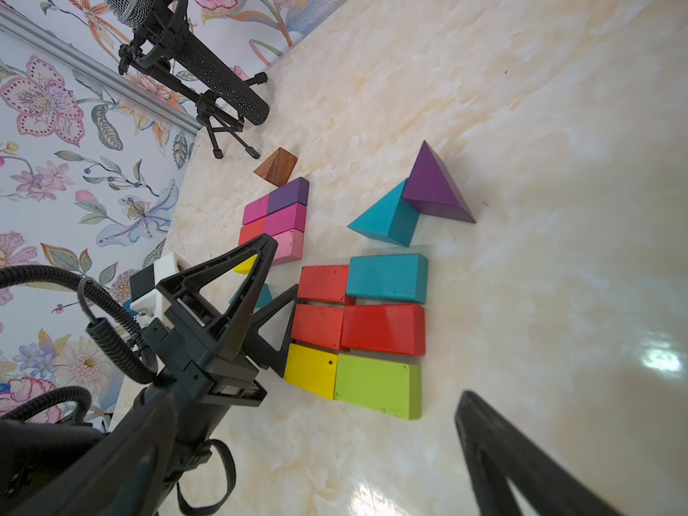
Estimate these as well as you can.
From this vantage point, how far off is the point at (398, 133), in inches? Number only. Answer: 10.5
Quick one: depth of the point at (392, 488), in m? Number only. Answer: 0.191
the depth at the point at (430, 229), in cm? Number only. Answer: 22.0
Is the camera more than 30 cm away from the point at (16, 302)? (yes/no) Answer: yes
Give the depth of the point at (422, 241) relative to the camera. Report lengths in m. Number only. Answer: 0.222
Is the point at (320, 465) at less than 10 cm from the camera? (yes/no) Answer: no
